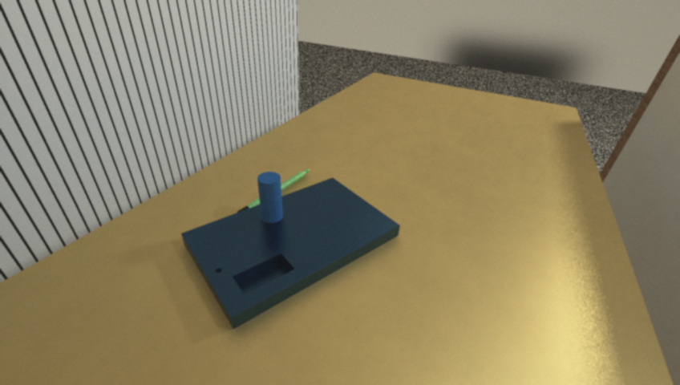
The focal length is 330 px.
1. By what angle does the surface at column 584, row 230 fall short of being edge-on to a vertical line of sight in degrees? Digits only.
90
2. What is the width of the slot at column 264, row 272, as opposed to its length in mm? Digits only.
27
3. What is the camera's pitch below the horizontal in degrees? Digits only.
34
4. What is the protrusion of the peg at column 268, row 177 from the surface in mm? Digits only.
55
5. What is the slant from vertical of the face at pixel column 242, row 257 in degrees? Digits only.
90
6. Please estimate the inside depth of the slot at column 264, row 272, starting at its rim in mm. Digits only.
14
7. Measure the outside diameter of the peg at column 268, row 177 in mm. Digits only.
26
